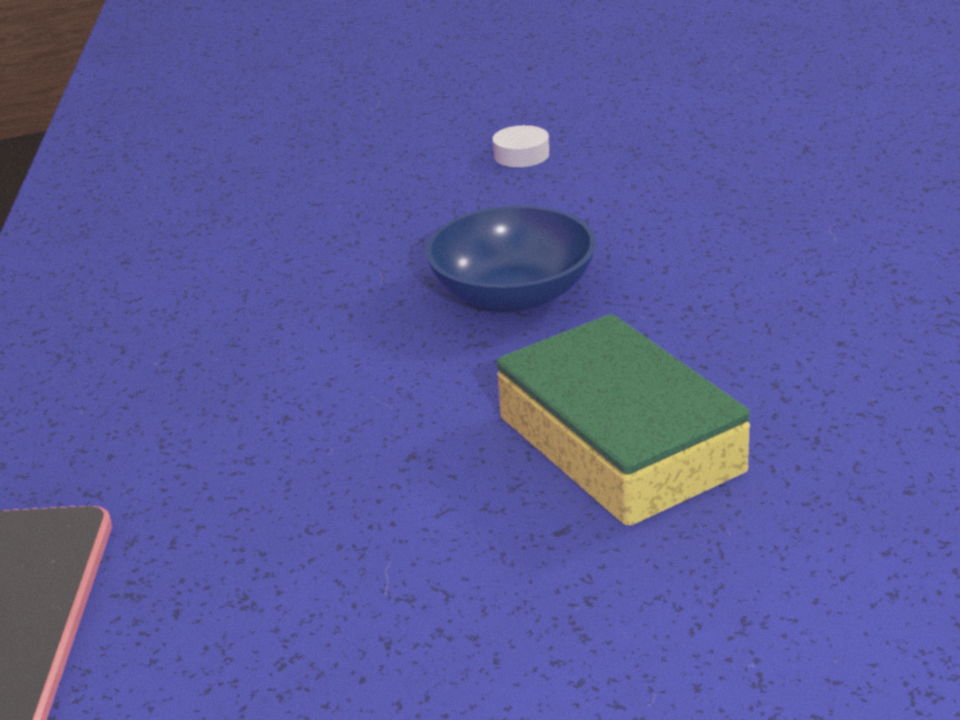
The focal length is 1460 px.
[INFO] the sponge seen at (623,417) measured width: 7.3 cm.
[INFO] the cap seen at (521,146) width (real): 3.4 cm.
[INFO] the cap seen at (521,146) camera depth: 91.0 cm.
